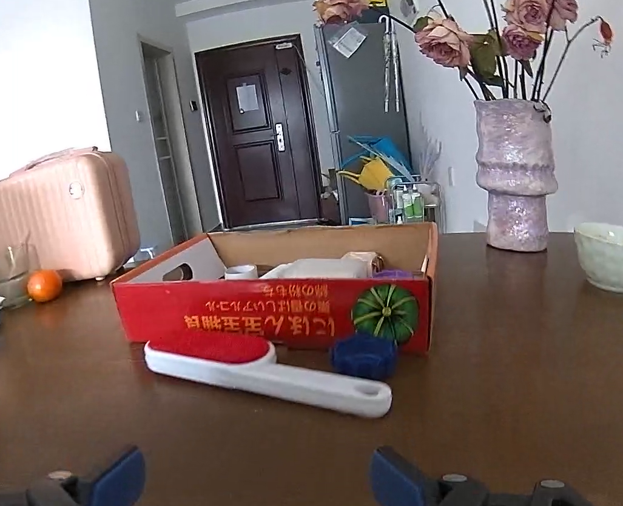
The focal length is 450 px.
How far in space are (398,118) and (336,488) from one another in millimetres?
3191

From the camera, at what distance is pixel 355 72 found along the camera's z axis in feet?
10.11

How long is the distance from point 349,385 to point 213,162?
499.4 cm

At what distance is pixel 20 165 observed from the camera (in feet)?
9.20

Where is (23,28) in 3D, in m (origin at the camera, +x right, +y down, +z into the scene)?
(-1.994, -1.812, 2.546)

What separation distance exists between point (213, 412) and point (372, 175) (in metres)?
2.66

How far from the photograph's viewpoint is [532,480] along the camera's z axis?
21.9 cm

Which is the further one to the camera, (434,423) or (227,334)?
(227,334)

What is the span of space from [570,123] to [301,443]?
2.855 ft

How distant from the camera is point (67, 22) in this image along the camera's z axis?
2.56m

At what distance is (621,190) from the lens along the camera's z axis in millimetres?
645

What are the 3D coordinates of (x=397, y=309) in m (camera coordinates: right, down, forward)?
(0.072, 0.046, 0.374)

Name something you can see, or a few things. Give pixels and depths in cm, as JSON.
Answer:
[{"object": "red box", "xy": [287, 307], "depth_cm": 40.1}]

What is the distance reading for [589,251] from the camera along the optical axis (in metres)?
0.50

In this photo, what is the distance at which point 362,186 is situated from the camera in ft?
9.58

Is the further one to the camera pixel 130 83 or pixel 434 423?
pixel 130 83

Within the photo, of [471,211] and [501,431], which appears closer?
[501,431]

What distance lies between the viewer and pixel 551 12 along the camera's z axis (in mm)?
503
